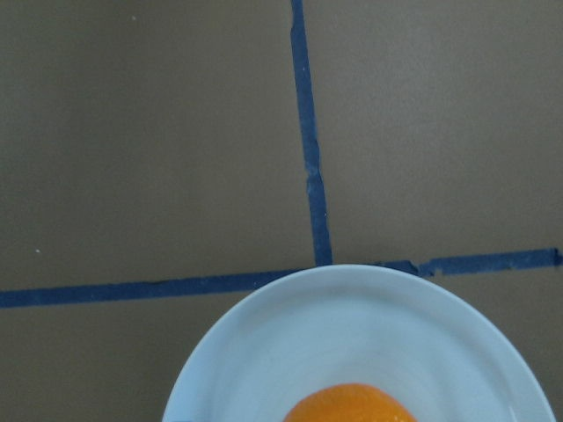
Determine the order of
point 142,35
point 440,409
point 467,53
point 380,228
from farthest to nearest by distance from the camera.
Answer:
point 142,35, point 467,53, point 380,228, point 440,409

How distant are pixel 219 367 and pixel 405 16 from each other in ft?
0.785

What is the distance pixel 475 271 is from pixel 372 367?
0.076m

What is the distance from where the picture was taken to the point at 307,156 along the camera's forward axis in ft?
0.800

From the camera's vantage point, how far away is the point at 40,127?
26.3cm

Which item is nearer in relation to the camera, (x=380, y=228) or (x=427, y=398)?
(x=427, y=398)

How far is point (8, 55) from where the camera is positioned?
280 mm

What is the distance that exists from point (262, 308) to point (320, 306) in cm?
3.0

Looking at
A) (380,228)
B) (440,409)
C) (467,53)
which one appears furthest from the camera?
(467,53)

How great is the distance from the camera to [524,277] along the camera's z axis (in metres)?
0.217

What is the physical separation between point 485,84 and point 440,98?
1.12 inches

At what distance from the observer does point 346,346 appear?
0.684 feet

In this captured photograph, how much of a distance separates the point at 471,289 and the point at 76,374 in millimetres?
219

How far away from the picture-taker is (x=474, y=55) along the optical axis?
25.2 cm

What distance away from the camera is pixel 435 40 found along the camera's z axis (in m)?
0.256

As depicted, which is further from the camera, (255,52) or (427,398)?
(255,52)

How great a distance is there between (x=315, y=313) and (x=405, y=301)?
0.153ft

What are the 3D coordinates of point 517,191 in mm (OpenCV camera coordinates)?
(133, -10, 229)

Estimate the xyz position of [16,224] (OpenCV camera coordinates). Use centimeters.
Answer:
(-16.2, 0.9, 24.7)

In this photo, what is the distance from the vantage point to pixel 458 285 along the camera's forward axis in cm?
21.9

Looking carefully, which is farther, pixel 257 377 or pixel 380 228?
pixel 380 228

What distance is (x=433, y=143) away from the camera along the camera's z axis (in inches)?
9.44

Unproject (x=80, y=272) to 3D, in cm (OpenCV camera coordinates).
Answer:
(-11.8, 3.7, 23.6)
